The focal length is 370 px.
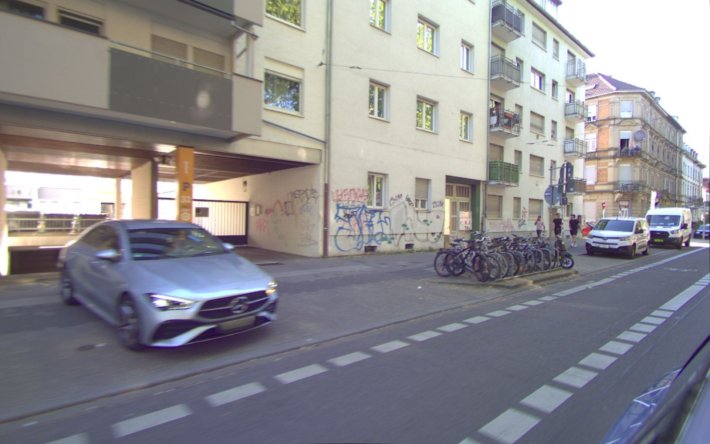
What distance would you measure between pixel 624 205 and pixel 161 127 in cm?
4668

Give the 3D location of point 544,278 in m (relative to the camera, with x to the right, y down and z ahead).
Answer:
(5.22, 1.56, 9.85)

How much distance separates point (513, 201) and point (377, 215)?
1145cm

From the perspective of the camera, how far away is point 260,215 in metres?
16.0

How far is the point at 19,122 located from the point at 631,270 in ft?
55.5

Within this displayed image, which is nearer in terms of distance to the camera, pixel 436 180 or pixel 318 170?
pixel 318 170

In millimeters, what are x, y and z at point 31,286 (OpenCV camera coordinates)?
(-6309, 1301, 7269)

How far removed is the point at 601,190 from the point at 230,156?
43.2 m

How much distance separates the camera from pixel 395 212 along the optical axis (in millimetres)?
14872

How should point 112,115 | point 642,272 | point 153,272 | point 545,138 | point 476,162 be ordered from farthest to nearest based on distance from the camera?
point 545,138, point 476,162, point 642,272, point 112,115, point 153,272

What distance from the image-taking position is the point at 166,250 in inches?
239

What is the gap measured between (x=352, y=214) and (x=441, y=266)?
4483 mm

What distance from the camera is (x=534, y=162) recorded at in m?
23.7

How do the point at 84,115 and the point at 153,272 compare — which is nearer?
the point at 153,272

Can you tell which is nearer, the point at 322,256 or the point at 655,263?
the point at 322,256

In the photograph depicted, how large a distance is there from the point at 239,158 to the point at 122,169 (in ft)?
22.8

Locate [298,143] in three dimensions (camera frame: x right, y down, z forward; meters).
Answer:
(-1.70, -2.37, 12.14)

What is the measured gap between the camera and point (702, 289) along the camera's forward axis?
8333mm

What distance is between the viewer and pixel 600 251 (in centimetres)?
1791

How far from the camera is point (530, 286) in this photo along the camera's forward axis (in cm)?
907

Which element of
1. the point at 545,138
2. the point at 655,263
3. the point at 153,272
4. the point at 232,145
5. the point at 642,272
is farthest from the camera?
the point at 545,138

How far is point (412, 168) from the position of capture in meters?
15.6

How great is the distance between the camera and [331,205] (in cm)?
1283
